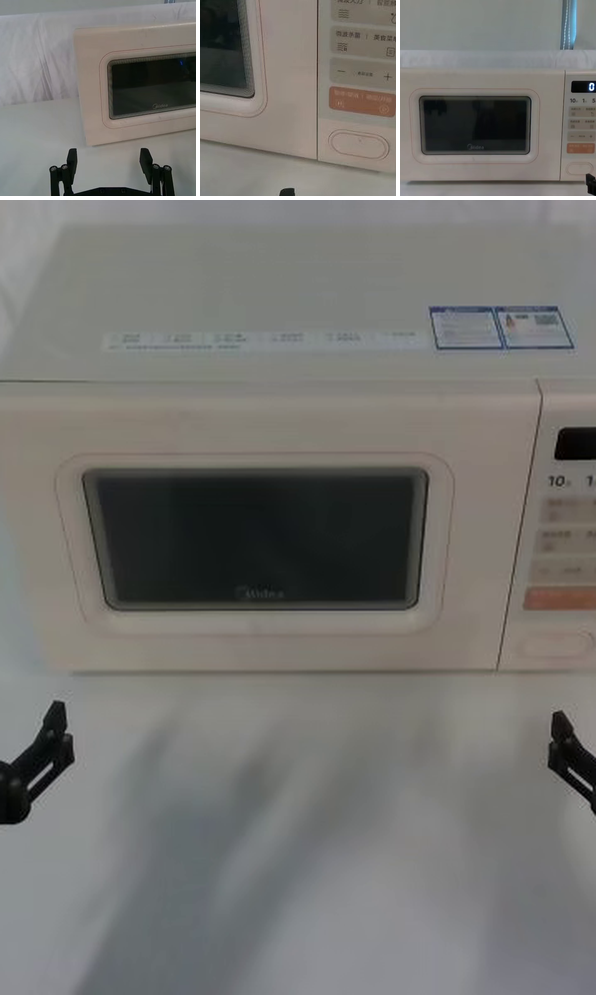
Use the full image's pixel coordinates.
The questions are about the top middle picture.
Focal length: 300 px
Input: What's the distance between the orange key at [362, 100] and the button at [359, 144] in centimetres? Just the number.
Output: 4.6
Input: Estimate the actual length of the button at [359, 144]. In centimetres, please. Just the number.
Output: 5.8
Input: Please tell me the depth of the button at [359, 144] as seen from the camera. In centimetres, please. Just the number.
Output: 28.0
